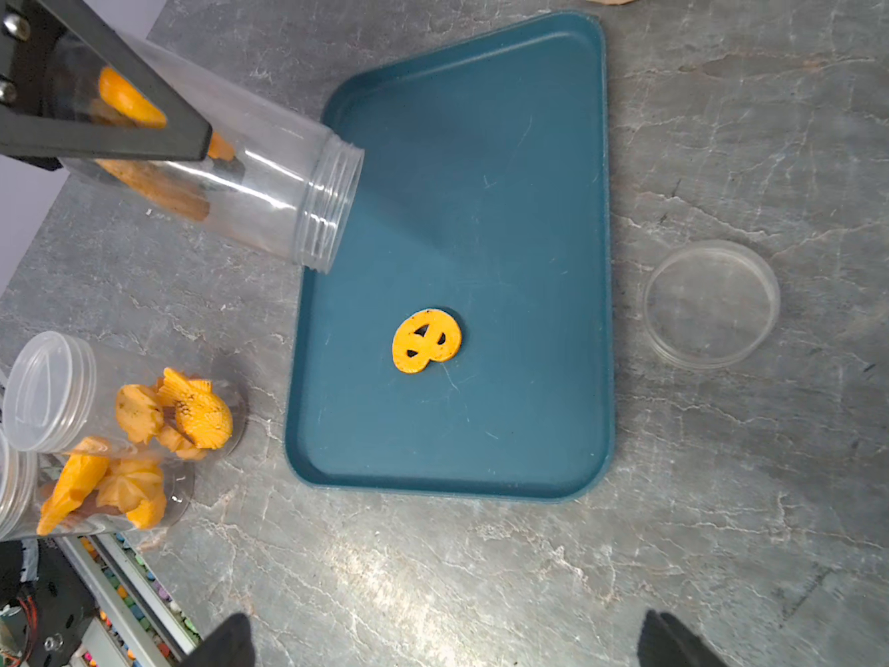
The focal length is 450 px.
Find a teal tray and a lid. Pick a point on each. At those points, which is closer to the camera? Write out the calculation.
Teal tray: pixel (479, 218), depth ≈ 31.0 cm
Lid: pixel (710, 298), depth ≈ 25.0 cm
Depths: 25.0 < 31.0
Closer: lid
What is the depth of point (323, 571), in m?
0.301
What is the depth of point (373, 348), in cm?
31.8
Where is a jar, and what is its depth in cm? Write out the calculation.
Location: (66, 381)
Edge pixels: (86, 453), (94, 343)
Size in pixels = √((94 − 86)² + (453 − 343)²) = 110 px
Physical size ≈ 6.0 cm
Distance from the camera = focal length × physical size / size in pixels = 450 × 6.0 / 110 = 24.5 cm
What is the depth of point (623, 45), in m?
0.300
